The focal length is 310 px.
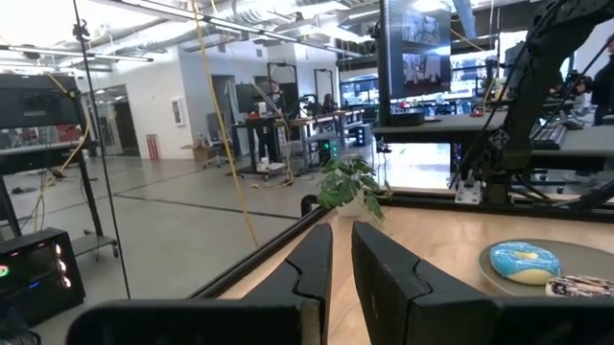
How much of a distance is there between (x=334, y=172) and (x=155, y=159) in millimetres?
5789

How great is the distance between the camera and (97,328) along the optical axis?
0.116ft

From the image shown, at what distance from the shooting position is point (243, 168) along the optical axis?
4848mm

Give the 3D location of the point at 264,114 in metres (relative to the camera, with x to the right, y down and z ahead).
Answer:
(-0.671, -0.908, 4.615)

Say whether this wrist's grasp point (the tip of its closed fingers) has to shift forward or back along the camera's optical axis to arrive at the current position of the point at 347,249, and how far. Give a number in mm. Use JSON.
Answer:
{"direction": "forward", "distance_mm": 456}

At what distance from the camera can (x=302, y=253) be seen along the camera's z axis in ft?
0.258

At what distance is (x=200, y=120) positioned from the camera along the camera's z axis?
552.6cm

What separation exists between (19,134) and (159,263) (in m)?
1.299

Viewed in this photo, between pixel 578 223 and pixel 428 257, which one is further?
pixel 578 223

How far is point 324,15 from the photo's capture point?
4807mm

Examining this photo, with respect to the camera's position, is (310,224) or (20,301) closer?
(310,224)

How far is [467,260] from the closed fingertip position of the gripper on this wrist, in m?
0.467

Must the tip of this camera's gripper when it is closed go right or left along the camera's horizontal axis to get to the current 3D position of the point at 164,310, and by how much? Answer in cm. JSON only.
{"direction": "left", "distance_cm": 2.6}

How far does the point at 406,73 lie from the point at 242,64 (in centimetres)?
443.1

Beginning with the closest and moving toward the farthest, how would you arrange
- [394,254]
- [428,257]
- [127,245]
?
[394,254] → [428,257] → [127,245]

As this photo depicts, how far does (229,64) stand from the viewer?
5.148 metres

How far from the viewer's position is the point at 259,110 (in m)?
4.645

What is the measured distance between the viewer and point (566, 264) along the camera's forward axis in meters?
0.440

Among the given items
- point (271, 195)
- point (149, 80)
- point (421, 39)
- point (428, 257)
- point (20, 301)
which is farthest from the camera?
point (149, 80)

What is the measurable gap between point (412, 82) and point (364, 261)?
1348 millimetres

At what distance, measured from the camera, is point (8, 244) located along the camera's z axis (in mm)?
1852

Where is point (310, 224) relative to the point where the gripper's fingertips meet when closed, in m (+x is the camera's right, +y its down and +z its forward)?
(-0.008, 0.090, 0.580)

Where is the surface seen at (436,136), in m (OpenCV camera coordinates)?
(0.472, -0.146, 1.157)

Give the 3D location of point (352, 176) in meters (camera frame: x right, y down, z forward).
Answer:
(0.097, 0.003, 0.703)

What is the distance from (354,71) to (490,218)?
4.713m

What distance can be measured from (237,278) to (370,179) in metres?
0.372

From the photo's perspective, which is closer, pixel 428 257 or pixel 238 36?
pixel 428 257
